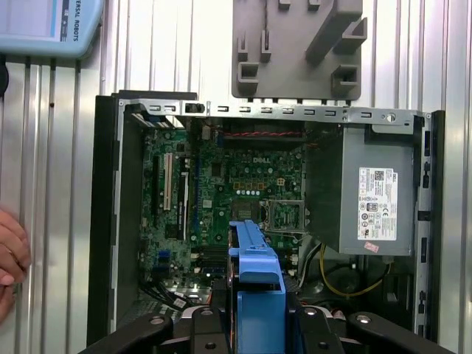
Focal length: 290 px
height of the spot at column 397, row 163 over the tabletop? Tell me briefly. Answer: Its height is 0.160 meters.
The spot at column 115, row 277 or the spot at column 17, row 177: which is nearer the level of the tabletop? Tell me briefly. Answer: The spot at column 17, row 177 is lower.
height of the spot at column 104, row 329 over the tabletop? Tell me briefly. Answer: Its height is 0.176 meters.
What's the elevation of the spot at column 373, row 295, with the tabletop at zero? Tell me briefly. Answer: Its height is 0.061 meters.
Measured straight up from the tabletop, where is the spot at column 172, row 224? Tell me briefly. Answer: It's 0.019 meters up.
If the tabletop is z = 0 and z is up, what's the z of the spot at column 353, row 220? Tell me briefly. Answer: Its height is 0.160 meters.
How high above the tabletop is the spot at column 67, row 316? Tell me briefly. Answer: It's 0.000 meters up.
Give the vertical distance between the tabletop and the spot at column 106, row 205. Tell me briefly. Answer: It's 0.175 meters up.
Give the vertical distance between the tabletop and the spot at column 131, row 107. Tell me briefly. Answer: Its height is 0.165 meters.
